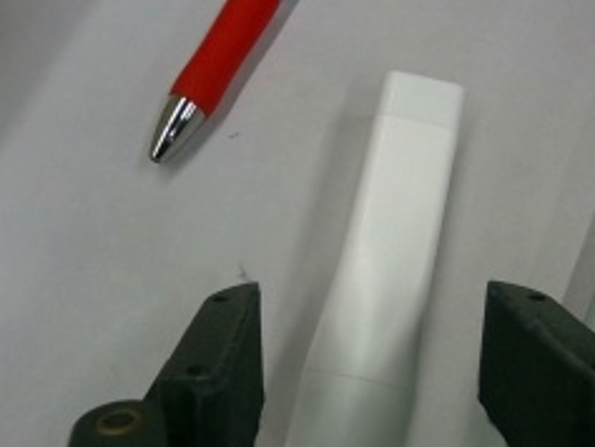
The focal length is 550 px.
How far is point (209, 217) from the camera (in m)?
0.137
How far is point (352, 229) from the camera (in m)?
0.119
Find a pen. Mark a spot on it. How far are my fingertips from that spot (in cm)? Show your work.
Where the fingertips would meet: at (375, 322), depth ≈ 11.4 cm
Pen: at (187, 121), depth ≈ 13.5 cm
Forward = object depth − fingertip depth = 13.5 − 11.4 = 2.1 cm
Right of the fingertips ≈ -4.5 cm
Down from the fingertips ≈ -4.8 cm
Distance = √(forward² + right² + down²) = √(2.1² + (-4.5)² + (-4.8)²) = 6.9 cm
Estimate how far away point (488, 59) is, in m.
0.149
